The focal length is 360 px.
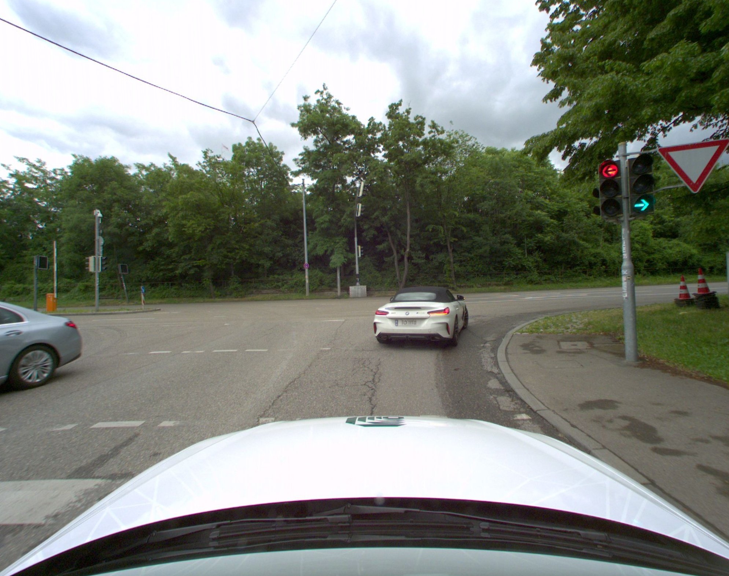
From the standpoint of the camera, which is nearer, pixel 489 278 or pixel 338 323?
pixel 338 323

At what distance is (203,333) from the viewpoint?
1120 cm

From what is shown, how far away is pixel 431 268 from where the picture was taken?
105 ft

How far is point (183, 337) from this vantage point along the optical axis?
1054 centimetres

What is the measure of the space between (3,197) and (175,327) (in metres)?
37.1

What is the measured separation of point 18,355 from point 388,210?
88.5ft

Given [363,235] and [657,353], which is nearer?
[657,353]

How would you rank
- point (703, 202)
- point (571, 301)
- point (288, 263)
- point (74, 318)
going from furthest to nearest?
point (288, 263)
point (571, 301)
point (703, 202)
point (74, 318)

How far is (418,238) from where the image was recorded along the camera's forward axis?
32071mm

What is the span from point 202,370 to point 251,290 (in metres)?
26.4

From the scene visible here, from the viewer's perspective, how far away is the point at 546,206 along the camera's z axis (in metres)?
31.6

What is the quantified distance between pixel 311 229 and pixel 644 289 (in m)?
27.9

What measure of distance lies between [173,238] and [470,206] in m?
28.6

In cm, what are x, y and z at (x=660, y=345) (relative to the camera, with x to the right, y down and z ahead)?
(516, 98, 614)

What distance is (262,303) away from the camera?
27594mm

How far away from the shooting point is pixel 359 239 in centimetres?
3586

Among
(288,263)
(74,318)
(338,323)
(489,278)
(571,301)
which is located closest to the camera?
(74,318)

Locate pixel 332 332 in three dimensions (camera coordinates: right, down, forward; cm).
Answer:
(-92, 127, 1038)

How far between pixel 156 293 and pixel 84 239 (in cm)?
695

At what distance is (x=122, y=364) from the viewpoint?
6915 mm

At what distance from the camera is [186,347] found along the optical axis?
8.68 m

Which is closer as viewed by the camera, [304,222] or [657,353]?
[657,353]

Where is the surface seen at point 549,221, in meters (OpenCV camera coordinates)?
(17.57, -6.27, 33.42)
